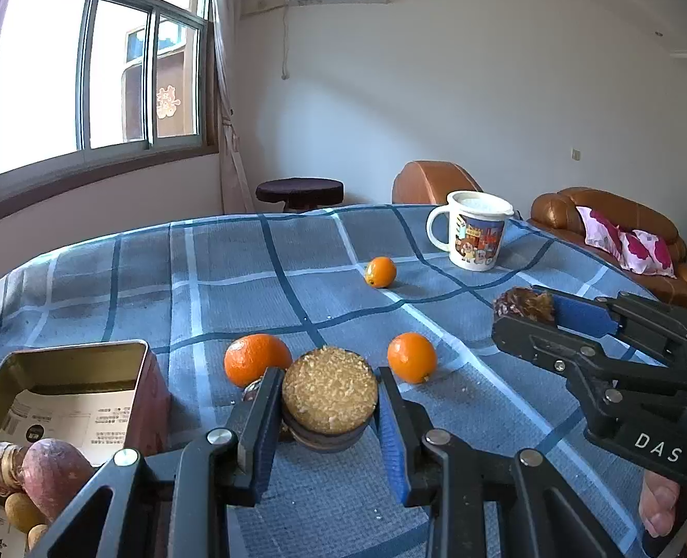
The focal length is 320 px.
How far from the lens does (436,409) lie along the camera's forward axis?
0.20 meters

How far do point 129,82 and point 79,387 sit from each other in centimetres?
182.7

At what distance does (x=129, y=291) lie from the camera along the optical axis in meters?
0.31

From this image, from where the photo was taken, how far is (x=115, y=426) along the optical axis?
0.523 feet

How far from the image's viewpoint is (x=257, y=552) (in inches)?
4.17

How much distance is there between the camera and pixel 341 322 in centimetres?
30.1

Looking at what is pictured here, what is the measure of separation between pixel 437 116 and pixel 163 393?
2.56m

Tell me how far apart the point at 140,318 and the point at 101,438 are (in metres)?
0.16

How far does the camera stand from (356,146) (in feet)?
7.79

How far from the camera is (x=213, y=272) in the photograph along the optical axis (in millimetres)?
357

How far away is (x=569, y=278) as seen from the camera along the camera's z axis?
354 millimetres

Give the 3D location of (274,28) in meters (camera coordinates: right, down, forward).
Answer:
(-0.522, -2.066, 1.959)

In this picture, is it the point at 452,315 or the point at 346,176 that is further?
the point at 346,176

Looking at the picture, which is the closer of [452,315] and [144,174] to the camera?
[452,315]

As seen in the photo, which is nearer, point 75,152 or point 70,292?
point 70,292

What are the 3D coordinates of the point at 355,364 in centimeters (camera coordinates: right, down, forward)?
(0.4, 3.0, 10.9)

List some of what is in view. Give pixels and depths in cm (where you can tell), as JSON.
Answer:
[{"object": "dark stool", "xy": [300, 191], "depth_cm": 203.2}, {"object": "reddish fruit", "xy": [55, 475]}, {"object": "blue checked tablecloth", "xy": [228, 273], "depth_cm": 36.0}, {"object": "open tin", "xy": [47, 428]}]

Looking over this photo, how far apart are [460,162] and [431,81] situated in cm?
69.8
